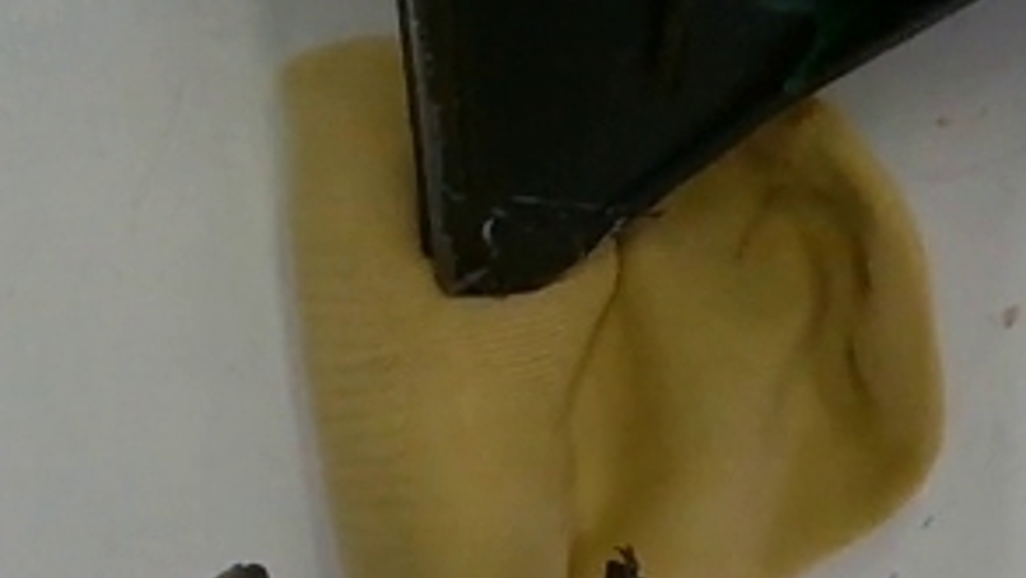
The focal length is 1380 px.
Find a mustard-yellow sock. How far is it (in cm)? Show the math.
Position in the image: (712, 404)
Edge pixels: (311, 396), (928, 308)
Size in the image = √((928 - 311)² + (396 - 308)²) = 623 px
True size ≈ 7.7 cm
Distance from the camera = focal length × true size / size in the image = 1380 × 7.7 / 623 = 17.1 cm
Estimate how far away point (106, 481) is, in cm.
17.8
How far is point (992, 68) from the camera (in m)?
0.18
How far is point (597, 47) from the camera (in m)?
0.13
